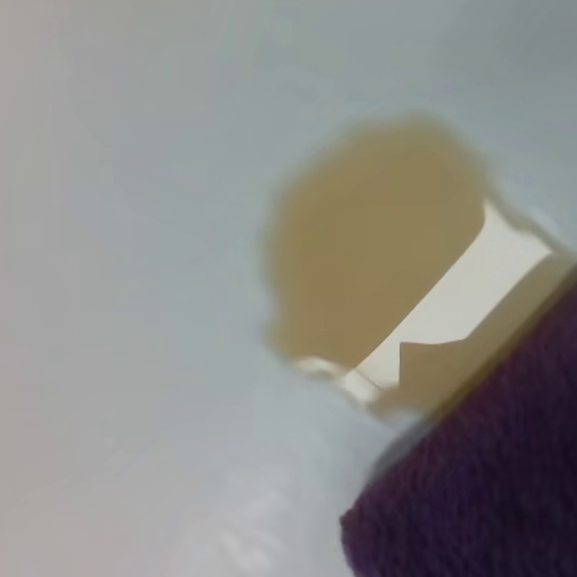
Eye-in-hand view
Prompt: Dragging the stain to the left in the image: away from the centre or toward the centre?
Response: Toward the centre

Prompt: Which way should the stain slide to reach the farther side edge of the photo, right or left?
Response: Left

